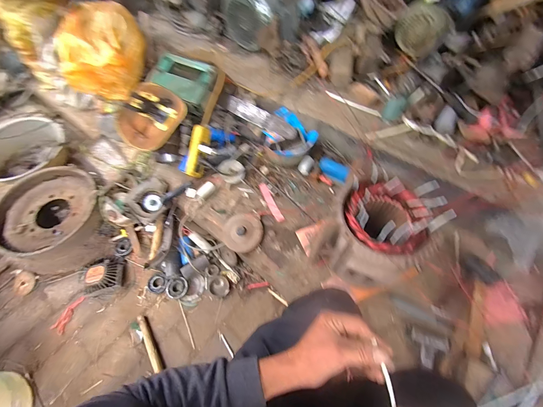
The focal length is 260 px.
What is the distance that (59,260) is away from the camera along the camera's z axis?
3.429ft

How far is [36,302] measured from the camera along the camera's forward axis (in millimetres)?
1033

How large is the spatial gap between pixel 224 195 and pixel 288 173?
0.274 m

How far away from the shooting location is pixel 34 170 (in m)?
1.175

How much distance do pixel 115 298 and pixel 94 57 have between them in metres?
0.932

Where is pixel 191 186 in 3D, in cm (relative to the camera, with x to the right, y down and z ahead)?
(-31.7, -6.6, 101.4)

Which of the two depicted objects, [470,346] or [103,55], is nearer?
[470,346]

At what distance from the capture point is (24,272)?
3.542 ft

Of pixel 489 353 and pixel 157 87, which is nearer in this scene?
pixel 489 353

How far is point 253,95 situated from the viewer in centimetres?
110.0

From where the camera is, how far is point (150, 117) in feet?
3.192

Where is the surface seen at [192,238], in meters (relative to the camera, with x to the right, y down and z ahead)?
(-0.315, 0.140, 1.023)

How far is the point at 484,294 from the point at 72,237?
149.0cm

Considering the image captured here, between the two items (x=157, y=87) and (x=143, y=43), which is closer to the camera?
(x=157, y=87)

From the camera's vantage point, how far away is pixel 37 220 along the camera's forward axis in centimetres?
112.3

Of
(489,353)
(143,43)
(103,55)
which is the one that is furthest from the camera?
(143,43)

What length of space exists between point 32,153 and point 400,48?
1.954m

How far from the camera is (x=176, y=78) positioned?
1032 mm

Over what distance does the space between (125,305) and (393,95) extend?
1.299m

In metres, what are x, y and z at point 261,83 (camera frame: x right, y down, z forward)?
(-0.044, -0.520, 1.109)

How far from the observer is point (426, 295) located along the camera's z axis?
80.5 centimetres

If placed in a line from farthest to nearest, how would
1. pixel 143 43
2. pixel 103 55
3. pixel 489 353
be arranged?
pixel 143 43 → pixel 103 55 → pixel 489 353

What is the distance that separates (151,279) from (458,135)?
4.095ft
